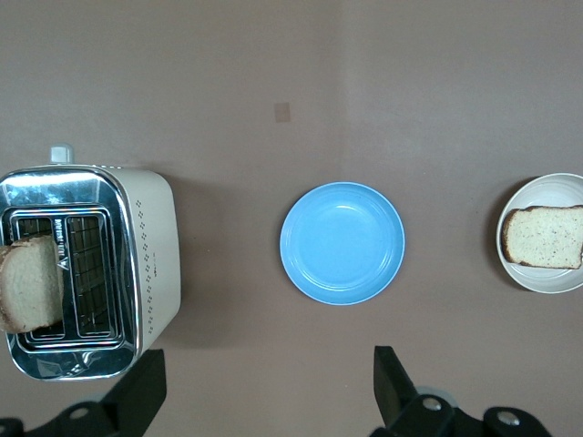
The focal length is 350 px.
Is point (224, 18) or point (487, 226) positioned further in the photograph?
point (487, 226)

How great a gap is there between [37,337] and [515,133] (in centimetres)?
72.8

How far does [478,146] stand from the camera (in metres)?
0.570

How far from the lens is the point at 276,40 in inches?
21.23

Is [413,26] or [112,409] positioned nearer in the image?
[112,409]

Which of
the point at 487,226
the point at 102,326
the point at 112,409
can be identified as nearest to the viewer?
the point at 112,409

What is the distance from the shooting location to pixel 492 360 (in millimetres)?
614

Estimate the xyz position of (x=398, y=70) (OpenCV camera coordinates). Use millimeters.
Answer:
(163, -239, 551)

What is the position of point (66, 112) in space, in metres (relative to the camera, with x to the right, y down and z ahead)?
(-0.354, -0.171, 0.542)

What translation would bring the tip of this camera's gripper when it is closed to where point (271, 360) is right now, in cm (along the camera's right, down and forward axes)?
(-3.0, 17.4, 43.7)

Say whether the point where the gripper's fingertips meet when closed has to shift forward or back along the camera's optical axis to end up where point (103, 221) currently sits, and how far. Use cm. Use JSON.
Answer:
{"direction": "forward", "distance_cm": 22.3}

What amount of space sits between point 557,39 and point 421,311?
48.5 cm

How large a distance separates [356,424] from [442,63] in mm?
626

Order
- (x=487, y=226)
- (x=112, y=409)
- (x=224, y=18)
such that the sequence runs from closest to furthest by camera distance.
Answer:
(x=112, y=409)
(x=224, y=18)
(x=487, y=226)

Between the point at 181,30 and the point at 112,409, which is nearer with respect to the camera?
the point at 112,409

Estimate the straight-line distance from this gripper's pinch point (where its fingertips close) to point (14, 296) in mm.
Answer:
337

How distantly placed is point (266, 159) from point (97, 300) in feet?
1.007

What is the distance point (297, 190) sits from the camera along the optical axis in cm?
56.9

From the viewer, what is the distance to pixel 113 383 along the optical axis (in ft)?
1.959

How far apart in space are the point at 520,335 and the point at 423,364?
17.8 centimetres

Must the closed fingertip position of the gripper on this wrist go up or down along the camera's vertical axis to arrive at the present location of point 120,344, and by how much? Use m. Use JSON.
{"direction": "down", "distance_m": 0.079}

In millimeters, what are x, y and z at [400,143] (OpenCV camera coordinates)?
(170, -127, 565)

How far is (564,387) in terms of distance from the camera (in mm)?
625

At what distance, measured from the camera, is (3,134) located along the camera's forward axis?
54.3 cm

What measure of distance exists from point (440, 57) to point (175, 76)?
1.361 ft

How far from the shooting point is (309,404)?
2.012 feet

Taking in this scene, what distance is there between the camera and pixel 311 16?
21.13 inches
